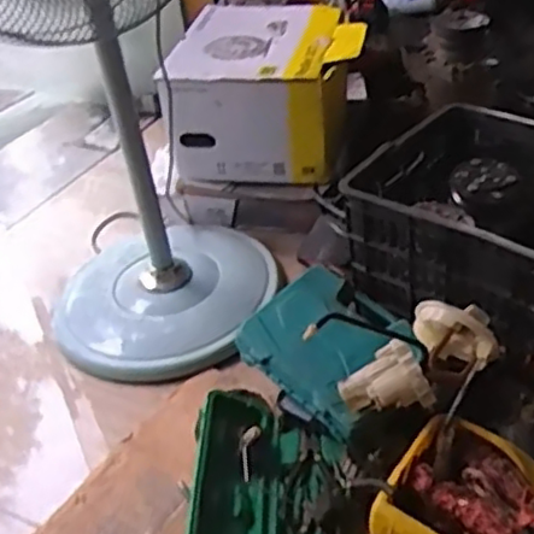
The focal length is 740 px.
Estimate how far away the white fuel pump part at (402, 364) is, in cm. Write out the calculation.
Edge pixels: (348, 409), (484, 312)
Real size: about 21.8 cm
Size in the image = sqrt((484 - 348)^2 + (409 - 312)^2) = 167 px
Distance = focal length * real size / size in the image = 740 * 21.8 / 167 = 96.6 cm
